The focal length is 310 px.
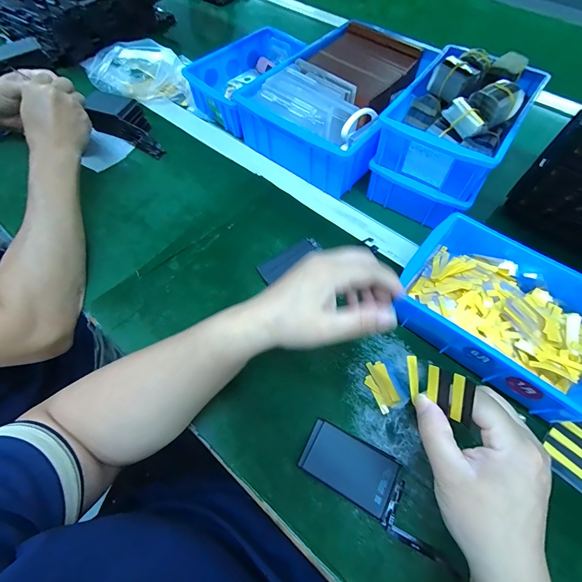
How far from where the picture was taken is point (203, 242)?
410mm

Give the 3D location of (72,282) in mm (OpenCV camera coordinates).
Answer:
(-251, -10, 352)

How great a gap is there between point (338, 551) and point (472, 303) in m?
0.265

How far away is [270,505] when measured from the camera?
0.274 meters

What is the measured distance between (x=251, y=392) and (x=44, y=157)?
0.375 metres

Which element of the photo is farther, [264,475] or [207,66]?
[207,66]

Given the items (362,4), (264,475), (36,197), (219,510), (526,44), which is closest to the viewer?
(264,475)

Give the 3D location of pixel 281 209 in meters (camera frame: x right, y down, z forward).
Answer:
(-0.013, -0.114, 0.428)

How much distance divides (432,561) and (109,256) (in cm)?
46.5

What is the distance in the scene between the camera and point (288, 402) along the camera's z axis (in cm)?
31.6

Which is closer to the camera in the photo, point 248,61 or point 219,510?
point 219,510

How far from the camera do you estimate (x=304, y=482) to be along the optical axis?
28.2cm

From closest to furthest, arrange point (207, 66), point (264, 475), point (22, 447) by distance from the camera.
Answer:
1. point (22, 447)
2. point (264, 475)
3. point (207, 66)

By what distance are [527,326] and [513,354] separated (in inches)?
1.32

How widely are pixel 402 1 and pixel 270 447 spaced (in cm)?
97.9

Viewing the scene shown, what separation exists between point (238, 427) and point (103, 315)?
0.208 meters

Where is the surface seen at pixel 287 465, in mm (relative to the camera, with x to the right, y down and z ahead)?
(-3, 164, 288)

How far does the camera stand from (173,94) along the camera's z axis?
56.2 centimetres

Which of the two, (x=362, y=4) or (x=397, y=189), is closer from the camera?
(x=397, y=189)

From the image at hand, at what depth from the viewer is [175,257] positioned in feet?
1.303

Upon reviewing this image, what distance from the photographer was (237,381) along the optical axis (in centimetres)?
32.5

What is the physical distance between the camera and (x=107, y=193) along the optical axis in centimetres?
46.1

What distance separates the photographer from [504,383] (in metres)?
0.292
